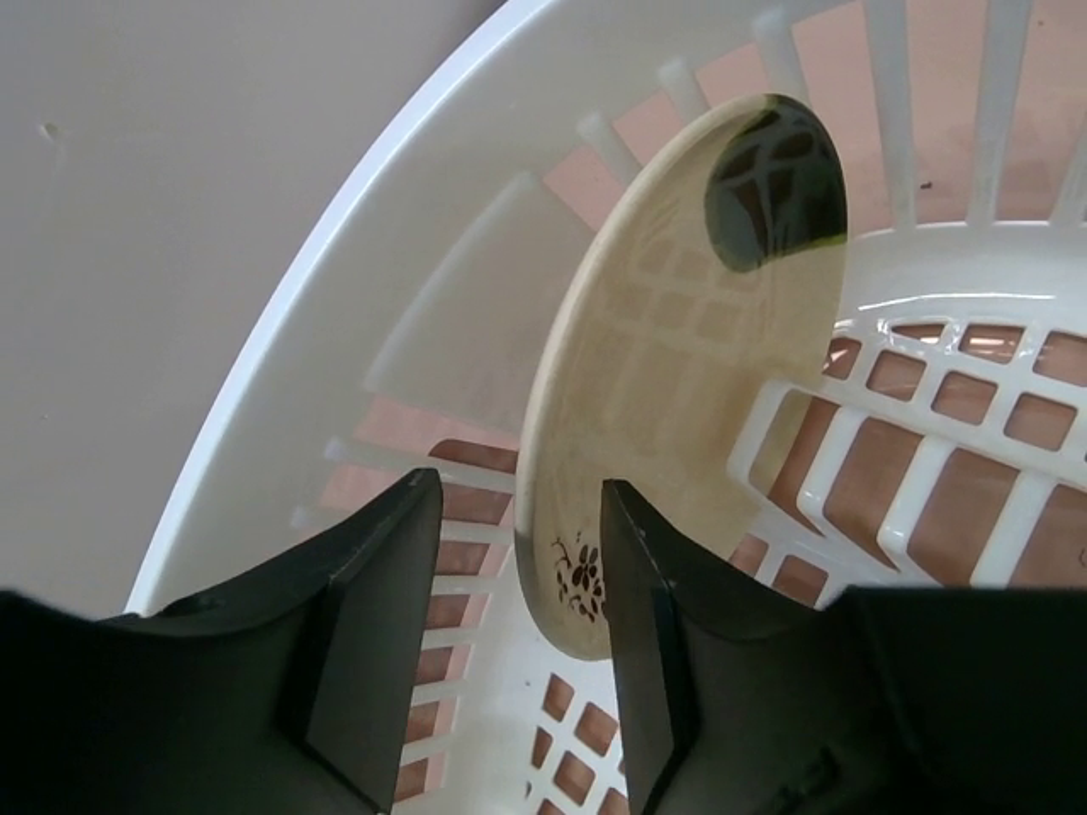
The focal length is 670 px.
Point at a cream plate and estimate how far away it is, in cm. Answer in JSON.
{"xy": [680, 374], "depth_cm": 18.1}
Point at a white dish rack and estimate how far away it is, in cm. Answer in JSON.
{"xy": [342, 291], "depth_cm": 16.3}
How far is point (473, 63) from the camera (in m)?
0.142
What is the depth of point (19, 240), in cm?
25.8
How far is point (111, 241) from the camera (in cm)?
28.3
